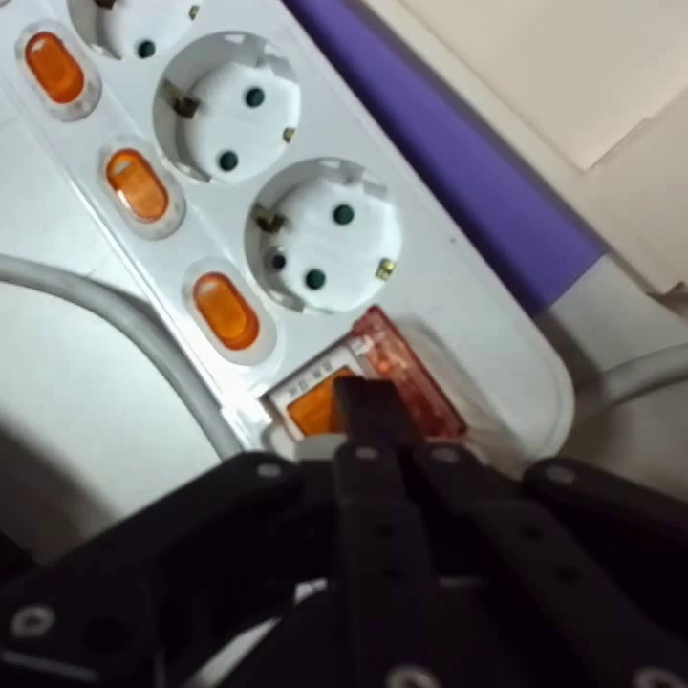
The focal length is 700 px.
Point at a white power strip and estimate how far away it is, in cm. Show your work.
Pixel: (278, 225)
Edges: (153, 303), (379, 128)
Apparent size = √((379 − 153)² + (303 − 128)²) = 286 px
Real size ≈ 7.3 cm
Depth = focal length × real size ÷ apparent size = 700 × 7.3 ÷ 286 = 17.9 cm
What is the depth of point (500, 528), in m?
0.10
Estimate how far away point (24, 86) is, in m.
0.20
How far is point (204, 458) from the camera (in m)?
0.22
